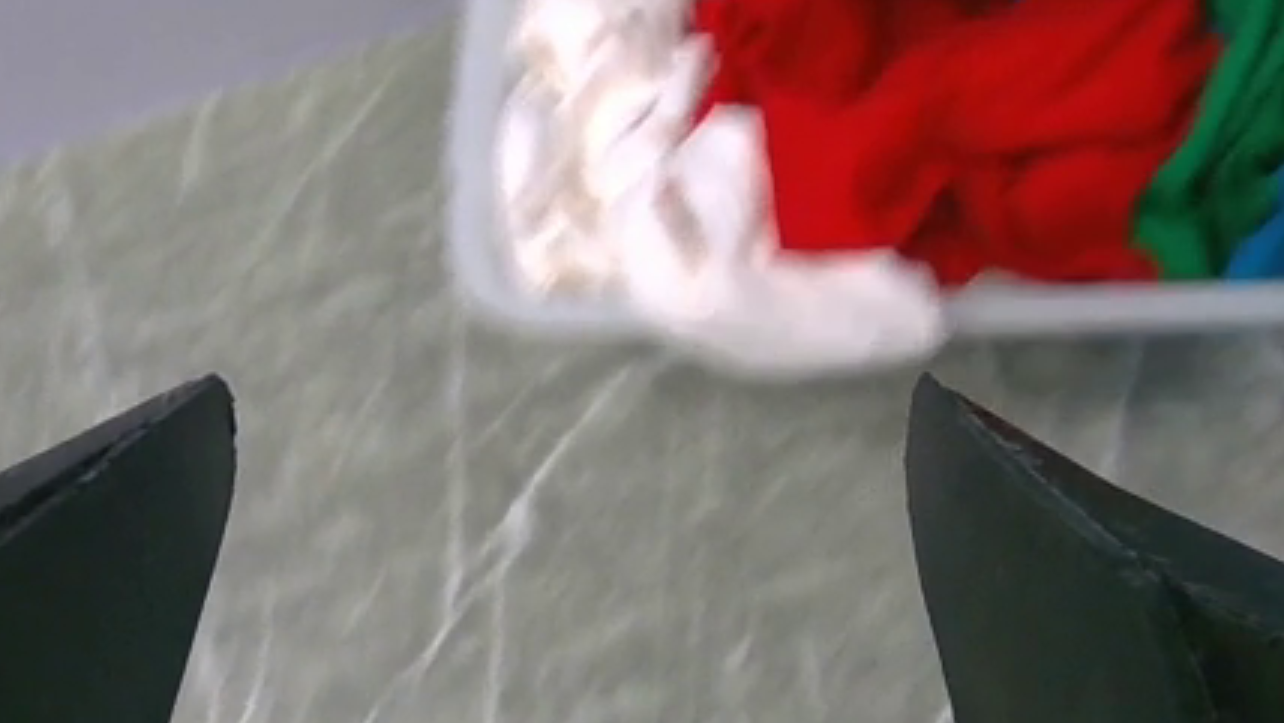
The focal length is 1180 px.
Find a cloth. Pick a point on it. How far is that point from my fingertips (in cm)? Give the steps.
Where the fingertips would meet: at (563, 414), depth ≈ 14.9 cm
Cloth: at (964, 124), depth ≈ 40.8 cm
Ahead = object depth - fingertip depth = 40.8 - 14.9 = 25.9 cm
Right of the fingertips ≈ 12.9 cm
Down from the fingertips ≈ -6.8 cm
Total distance = √(ahead² + right² + down²) = √(25.9² + 12.9² + (-6.8)²) = 29.7 cm
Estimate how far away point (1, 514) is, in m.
0.098
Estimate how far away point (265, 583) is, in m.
0.489
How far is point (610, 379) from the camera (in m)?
0.507
